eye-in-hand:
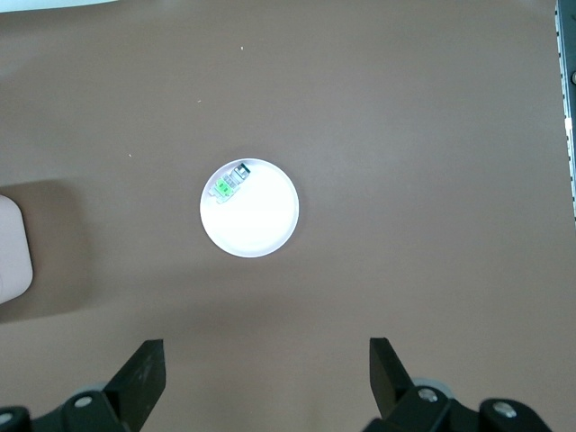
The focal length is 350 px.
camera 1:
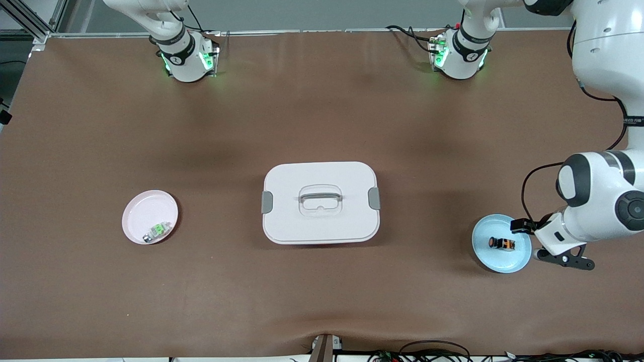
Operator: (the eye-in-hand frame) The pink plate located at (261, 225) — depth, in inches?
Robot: Along the camera's viewing axis, the pink plate located at (261, 225) is 26.2 inches out.
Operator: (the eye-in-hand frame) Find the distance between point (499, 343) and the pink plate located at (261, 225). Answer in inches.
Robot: A straight line from point (499, 343) to the pink plate located at (261, 225) would be 20.8 inches long.
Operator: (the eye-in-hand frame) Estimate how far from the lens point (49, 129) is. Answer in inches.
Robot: Measured from the camera, point (49, 129) is 25.9 inches away.
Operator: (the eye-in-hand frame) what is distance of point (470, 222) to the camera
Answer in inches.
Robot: The camera is separated from point (470, 222) by 26.7 inches.
